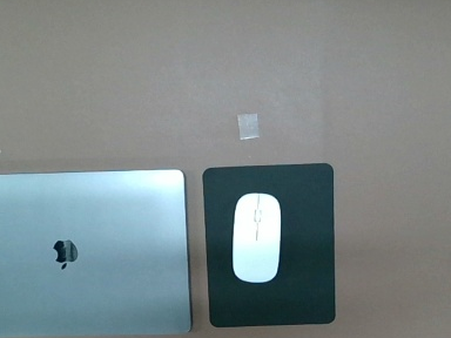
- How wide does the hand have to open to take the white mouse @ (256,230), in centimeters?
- 6.0 cm
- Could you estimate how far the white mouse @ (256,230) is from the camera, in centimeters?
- 57.8 cm
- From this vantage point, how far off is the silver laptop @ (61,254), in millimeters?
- 576 mm
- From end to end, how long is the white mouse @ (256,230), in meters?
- 0.113 m
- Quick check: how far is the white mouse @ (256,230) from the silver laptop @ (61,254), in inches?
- 9.8 in
